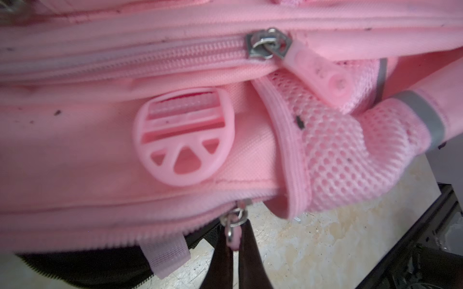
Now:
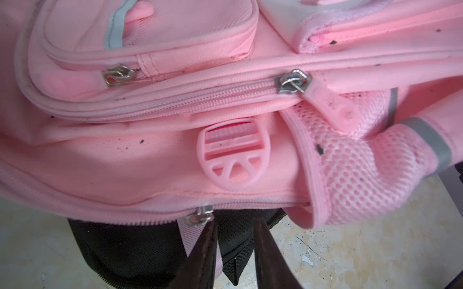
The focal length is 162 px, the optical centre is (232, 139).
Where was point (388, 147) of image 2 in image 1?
moved
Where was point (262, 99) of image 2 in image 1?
moved
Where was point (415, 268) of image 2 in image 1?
[389, 213]
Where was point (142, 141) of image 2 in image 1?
moved
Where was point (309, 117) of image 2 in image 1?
moved
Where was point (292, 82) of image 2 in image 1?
moved
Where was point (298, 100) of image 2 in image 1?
moved
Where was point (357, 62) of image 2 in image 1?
moved
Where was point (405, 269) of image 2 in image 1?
[381, 215]
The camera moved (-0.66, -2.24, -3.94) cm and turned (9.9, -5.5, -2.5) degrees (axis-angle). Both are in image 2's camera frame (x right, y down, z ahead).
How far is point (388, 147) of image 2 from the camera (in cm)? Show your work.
Same point in image 1: it moved, so can't triangulate
Estimated depth ~ 7.2 cm
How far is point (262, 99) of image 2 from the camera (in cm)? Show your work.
Same point in image 1: it moved, so can't triangulate
Estimated depth ~ 8.3 cm
